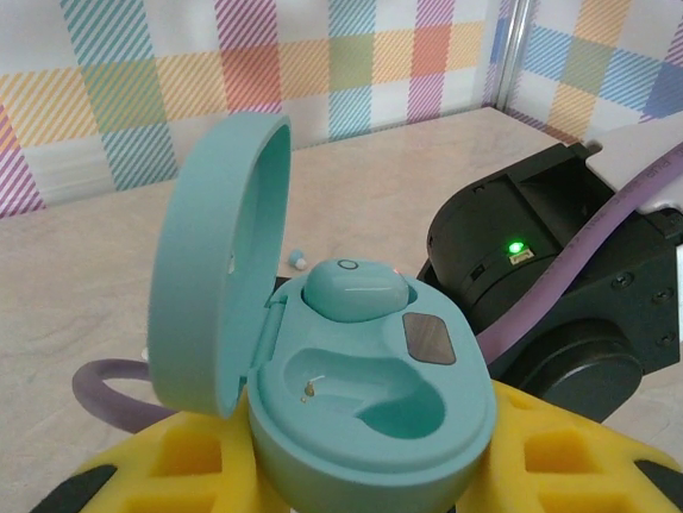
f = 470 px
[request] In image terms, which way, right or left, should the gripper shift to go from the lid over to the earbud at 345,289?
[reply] right
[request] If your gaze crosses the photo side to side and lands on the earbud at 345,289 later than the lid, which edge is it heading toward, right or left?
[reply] right
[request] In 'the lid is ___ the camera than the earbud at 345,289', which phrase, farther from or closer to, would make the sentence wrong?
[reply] farther from
